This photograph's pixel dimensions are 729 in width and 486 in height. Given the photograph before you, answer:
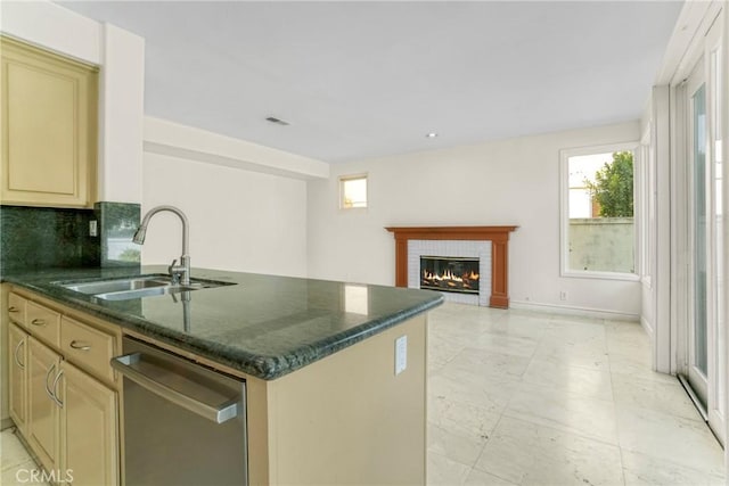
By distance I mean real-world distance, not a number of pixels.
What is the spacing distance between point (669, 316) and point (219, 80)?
4.35 meters

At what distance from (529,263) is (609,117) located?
2.09 metres

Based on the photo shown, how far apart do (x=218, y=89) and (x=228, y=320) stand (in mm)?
3307

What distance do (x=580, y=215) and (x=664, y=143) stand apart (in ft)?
7.13

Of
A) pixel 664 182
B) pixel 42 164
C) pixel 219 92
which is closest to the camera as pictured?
pixel 42 164

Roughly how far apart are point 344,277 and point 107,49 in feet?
17.1

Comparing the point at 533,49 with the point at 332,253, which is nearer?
the point at 533,49

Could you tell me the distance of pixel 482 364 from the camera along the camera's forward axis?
3.05 meters

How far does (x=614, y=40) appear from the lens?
266 cm

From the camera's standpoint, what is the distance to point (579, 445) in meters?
1.91

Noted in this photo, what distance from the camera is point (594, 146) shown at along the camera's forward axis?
4680 mm

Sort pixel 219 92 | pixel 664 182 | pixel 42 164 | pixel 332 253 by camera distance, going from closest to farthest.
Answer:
pixel 42 164 < pixel 664 182 < pixel 219 92 < pixel 332 253

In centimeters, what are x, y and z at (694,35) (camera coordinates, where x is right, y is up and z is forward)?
(209, 131, 226)

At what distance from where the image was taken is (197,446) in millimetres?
855

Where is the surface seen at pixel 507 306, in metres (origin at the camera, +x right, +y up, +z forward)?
(2.10, -0.94, 5.23)

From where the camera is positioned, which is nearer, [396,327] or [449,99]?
[396,327]

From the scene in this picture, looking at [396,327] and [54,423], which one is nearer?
[396,327]

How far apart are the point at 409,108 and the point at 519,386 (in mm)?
3054

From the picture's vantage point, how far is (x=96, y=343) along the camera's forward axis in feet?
3.80

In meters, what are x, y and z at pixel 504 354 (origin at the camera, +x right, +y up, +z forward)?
(1.29, -1.03, 3.30)

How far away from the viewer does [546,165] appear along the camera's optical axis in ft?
16.4

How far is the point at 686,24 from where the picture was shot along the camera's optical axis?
7.20ft

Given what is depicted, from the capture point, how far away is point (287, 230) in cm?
714
